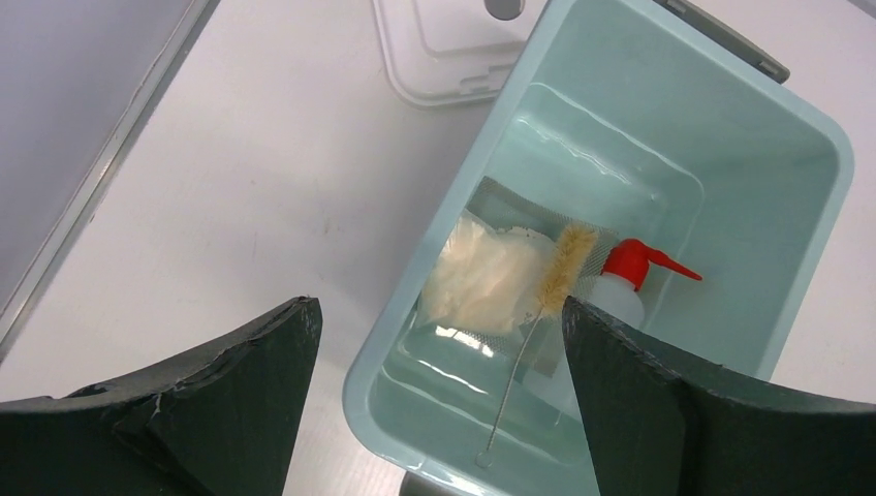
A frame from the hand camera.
Q1. The teal bin at (646, 136) would end up on which side, left or right, if the picture were turned through 180°?
A1. Left

Q2. Which direction in the camera image, right or left, would you advise sending the gripper so it ends up nearer the white squeeze bottle at (633, 255)?
A2. Right

